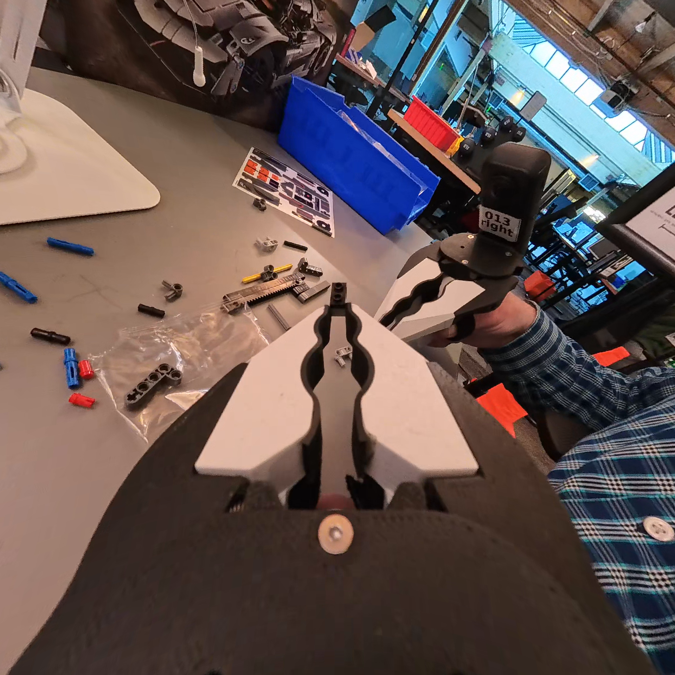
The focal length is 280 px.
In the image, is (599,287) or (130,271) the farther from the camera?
(599,287)

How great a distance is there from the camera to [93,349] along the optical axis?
0.170 m

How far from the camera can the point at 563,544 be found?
5.1cm

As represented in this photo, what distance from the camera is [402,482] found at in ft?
0.213

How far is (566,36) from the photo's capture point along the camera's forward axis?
14.896 feet

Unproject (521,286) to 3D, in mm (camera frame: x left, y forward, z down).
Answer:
(-2652, 4089, -739)

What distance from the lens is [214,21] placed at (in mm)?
369

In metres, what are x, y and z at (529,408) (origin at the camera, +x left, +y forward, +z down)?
(-0.257, 0.378, 0.095)

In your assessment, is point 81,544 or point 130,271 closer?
point 81,544

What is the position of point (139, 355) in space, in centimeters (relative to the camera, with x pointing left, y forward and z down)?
(12.6, 18.0, 1.1)

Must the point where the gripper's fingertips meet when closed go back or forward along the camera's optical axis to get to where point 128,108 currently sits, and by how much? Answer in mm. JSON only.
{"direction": "forward", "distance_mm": 191}

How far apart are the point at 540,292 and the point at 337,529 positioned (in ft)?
16.030

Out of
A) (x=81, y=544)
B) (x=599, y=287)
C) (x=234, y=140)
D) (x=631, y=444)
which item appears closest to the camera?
(x=81, y=544)

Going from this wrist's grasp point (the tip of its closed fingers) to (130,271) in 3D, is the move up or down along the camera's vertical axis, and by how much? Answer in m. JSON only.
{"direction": "up", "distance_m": 0.034}

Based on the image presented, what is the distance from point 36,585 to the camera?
0.111m

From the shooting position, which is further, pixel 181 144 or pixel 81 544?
pixel 181 144

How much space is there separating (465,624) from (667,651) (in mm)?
164

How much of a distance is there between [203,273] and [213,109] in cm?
37.8

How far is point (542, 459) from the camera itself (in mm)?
1708

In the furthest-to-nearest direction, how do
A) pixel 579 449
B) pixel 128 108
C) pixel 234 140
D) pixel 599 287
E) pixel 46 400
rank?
pixel 599 287 > pixel 234 140 > pixel 128 108 > pixel 579 449 > pixel 46 400

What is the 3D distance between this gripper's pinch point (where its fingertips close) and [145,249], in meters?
0.186

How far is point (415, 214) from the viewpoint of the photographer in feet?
1.933

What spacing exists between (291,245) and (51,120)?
239mm

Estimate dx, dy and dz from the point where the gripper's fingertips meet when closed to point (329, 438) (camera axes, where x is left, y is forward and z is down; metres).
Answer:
(0.006, 0.066, 0.093)

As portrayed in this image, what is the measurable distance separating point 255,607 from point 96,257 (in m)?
0.252

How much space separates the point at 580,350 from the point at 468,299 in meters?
0.224

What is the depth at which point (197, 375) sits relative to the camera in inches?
7.58
